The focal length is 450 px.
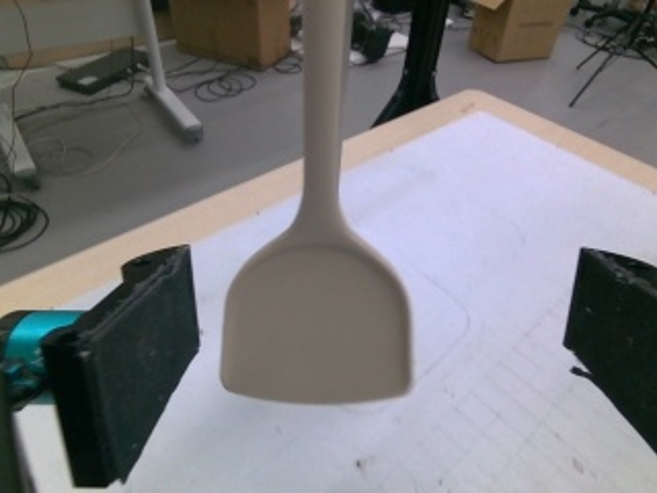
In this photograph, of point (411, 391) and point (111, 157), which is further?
point (111, 157)

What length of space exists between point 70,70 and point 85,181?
798 millimetres

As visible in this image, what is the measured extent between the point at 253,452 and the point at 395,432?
94 millimetres

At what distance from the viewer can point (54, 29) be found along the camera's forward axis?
150.2 cm

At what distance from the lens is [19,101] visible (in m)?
1.80

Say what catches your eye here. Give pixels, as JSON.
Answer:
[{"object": "blade", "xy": [317, 319]}]

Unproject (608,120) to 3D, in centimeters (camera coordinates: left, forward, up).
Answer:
(-137.5, 214.2, 62.0)

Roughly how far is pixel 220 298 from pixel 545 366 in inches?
10.44

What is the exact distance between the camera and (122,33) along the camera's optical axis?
1634 millimetres

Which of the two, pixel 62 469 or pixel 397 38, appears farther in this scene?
pixel 397 38

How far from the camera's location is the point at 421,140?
1.907 ft

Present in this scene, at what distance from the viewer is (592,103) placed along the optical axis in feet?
7.41

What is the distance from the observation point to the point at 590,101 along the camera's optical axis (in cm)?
227.0

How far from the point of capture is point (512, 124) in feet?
2.15

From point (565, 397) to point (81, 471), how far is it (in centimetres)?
34.4

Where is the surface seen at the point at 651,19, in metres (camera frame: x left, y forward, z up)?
(-1.913, 2.575, 1.344)

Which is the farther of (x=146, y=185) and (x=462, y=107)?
(x=146, y=185)

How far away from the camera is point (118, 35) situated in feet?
5.34
